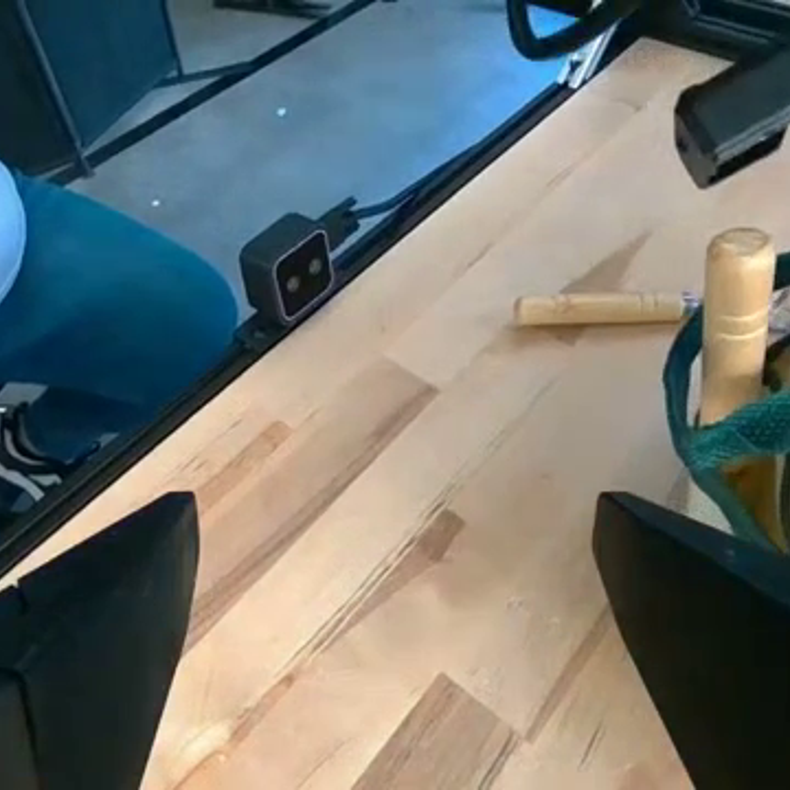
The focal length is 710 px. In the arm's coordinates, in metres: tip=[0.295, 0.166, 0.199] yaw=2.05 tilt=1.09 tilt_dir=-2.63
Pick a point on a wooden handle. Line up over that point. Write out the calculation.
Wooden handle: at (740, 325)
Where the gripper would land: below the picture
Offset right in the picture ≈ 0.085 m
Offset up in the picture ≈ 0.070 m
Picture right, in the arm's axes = (cos(yaw), sin(yaw)) = (cos(2.05), sin(2.05)) = (-0.461, 0.887)
Picture up, in the arm's axes = (-sin(yaw), cos(yaw)) = (-0.887, -0.461)
Move = offset right * picture right + offset up * picture up = 0.085 * (-0.461, 0.887) + 0.070 * (-0.887, -0.461) = (-0.101, 0.043) m
Target = tip + move = (0.295, 0.166) + (-0.101, 0.043) = (0.194, 0.209) m
Distance to move = sqrt((-0.101)^2 + 0.043^2) = 0.110 m
Lined up before moving (within 0.02 m)? 0.110 >= 0.02, so no
